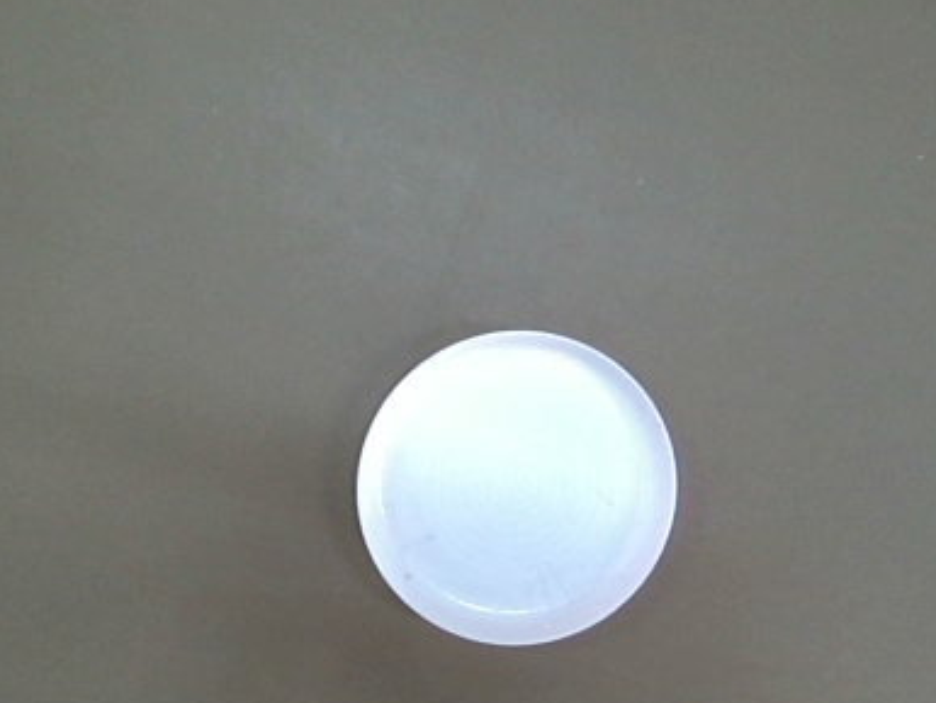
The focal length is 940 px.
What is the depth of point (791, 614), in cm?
57.9
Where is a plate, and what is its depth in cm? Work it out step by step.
Pixel: (519, 468)
Opposite edges: (358, 487), (674, 487)
Span in pixels = 674 - 358 = 316 px
Actual span: about 18.4 cm
Distance from the camera = focal length * actual span / span in pixels = 940 * 18.4 / 316 = 54.7 cm
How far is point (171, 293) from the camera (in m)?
0.540
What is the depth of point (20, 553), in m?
0.565
